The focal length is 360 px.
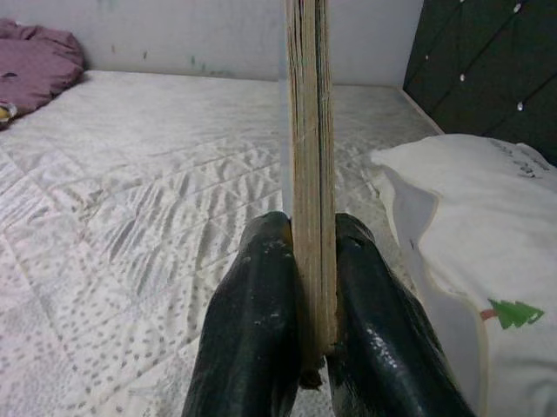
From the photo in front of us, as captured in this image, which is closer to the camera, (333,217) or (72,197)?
(333,217)

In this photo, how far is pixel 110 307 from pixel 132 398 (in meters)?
0.14

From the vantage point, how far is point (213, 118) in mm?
1040

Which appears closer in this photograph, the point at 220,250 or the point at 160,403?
the point at 160,403

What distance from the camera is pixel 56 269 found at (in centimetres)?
53.8

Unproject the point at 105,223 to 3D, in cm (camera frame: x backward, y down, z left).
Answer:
(-63.1, 2.8, 31.4)

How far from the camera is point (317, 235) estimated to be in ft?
0.22

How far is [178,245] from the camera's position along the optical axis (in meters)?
0.59

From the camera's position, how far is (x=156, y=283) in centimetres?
52.6

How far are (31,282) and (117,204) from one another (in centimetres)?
20.6

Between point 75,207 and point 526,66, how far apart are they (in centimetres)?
95.6

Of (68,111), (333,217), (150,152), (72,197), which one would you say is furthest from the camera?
(68,111)

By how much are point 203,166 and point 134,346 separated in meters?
0.46

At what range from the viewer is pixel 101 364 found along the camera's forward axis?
42.2 centimetres

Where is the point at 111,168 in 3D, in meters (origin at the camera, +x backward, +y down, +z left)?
(-0.784, -0.087, 0.376)

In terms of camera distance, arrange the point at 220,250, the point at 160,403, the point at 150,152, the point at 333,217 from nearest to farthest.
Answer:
the point at 333,217
the point at 160,403
the point at 220,250
the point at 150,152

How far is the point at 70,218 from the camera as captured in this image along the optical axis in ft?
2.09

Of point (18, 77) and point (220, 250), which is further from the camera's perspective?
point (18, 77)

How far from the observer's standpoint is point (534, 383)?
32.9 cm

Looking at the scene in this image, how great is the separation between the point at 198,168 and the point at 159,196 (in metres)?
0.13

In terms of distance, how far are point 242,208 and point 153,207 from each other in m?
0.17

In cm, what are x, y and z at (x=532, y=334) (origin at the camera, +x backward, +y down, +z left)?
(-34.9, 12.5, -24.9)

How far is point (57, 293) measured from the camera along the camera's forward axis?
0.50 meters
